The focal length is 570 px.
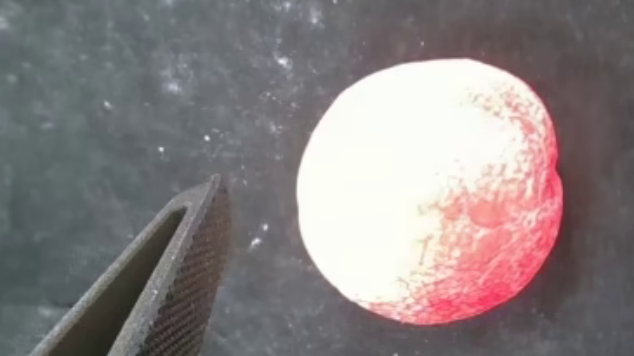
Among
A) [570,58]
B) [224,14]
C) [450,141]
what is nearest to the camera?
[450,141]

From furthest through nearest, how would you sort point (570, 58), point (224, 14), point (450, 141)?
point (224, 14), point (570, 58), point (450, 141)

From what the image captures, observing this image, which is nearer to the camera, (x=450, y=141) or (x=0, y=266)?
(x=450, y=141)

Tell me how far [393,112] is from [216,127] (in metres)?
0.086

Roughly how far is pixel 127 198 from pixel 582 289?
15.2cm

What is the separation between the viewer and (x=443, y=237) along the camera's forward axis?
11.4 cm

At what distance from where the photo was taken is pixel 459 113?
0.115m

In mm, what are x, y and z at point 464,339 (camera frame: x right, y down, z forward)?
(48, 52, 175)

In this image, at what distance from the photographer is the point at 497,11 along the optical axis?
17.4cm

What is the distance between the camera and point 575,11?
17.0 cm

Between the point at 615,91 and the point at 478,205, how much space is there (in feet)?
0.287

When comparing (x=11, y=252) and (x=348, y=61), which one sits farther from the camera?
(x=11, y=252)

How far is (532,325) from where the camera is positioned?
0.171 meters

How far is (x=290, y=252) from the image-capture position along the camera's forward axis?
0.613 ft

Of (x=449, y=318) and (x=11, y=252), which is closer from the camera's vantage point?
(x=449, y=318)

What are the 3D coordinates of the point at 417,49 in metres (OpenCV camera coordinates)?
(0.032, -0.040, 0.179)

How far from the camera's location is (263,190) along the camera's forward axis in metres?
0.189

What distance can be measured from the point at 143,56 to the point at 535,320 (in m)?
0.154

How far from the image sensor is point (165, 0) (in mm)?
196

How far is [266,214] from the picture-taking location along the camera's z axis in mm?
189

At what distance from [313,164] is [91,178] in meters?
0.100

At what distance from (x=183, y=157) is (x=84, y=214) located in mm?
40

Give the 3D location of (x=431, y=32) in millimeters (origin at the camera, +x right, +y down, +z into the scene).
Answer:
(36, -46, 179)
